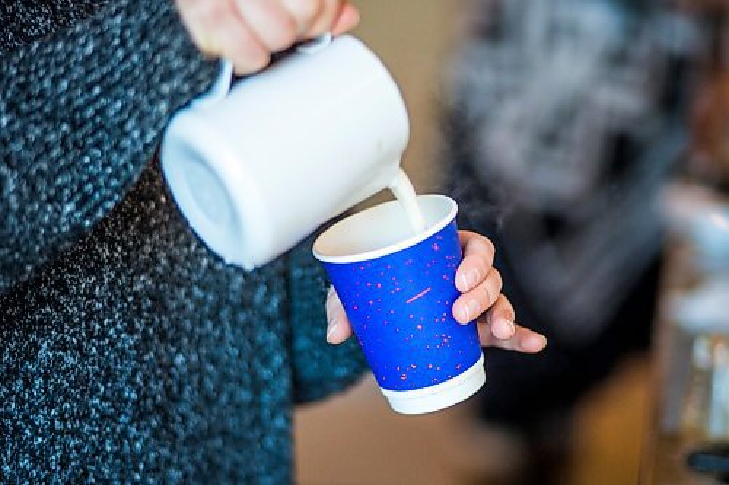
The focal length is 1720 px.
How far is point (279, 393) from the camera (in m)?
1.204
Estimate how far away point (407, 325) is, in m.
0.906
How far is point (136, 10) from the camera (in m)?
0.858
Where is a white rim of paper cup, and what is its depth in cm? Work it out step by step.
Pixel: (390, 246)
Edges: (314, 254), (457, 210)
Apparent size = √((457 − 314)² + (254 − 210)²) = 150 px
Actual size ≈ 7.8 cm
Distance = focal length × actual size / apparent size = 1720 × 7.8 / 150 = 89.4 cm
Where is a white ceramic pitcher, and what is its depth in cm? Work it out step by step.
Pixel: (286, 149)
Edges: (184, 213), (394, 82)
Apparent size = √((394 − 184)² + (213 − 82)²) = 248 px
Actual size ≈ 12.6 cm
Distance = focal length × actual size / apparent size = 1720 × 12.6 / 248 = 87.4 cm
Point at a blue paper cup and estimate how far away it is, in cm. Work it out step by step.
Pixel: (407, 303)
Edges: (372, 207), (442, 408)
Apparent size = √((442 − 372)² + (408 − 207)²) = 213 px
Actual size ≈ 11.3 cm
Distance = focal length × actual size / apparent size = 1720 × 11.3 / 213 = 91.2 cm
